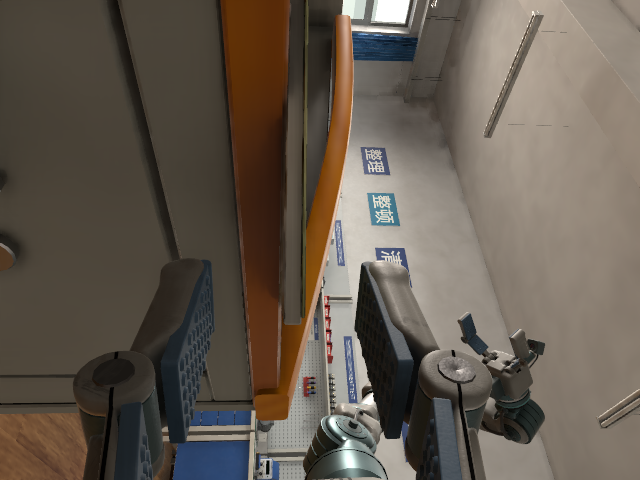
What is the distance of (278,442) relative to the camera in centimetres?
490.3

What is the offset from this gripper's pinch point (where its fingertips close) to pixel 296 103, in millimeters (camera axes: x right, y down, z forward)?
(2, -64, 13)

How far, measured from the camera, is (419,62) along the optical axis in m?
8.466

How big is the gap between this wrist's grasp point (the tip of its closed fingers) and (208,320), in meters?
0.022

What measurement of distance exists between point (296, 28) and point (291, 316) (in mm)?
87

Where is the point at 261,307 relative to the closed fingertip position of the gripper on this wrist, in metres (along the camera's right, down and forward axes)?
(-0.019, 0.010, 0.102)

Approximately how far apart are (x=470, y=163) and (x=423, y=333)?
750.5 centimetres

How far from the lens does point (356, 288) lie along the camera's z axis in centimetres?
619.8

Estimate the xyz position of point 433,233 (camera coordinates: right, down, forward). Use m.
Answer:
(1.602, -0.092, 6.893)

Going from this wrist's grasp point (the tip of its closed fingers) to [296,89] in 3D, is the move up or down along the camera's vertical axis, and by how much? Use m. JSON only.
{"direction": "up", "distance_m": 0.068}

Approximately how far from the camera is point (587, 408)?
4.408m

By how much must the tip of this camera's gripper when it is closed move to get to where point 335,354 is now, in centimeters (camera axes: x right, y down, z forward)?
(18.6, 128.2, 542.9)

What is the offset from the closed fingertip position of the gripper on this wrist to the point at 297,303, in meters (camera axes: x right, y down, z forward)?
(0.003, -0.004, 0.007)

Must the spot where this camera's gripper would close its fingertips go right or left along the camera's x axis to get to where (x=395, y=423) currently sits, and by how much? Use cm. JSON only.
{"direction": "right", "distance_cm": 2.7}

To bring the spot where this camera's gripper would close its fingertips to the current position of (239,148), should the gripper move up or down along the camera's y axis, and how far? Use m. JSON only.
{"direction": "up", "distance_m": 0.053}

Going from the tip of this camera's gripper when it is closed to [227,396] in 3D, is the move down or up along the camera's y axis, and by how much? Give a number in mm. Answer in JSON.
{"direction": "down", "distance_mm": 83}

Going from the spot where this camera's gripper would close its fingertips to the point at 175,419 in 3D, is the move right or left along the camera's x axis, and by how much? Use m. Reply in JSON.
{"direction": "left", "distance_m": 0.023}

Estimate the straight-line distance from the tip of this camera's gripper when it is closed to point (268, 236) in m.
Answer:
0.066

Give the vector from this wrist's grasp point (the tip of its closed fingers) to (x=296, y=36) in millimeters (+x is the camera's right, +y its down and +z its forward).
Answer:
(2, -85, 15)
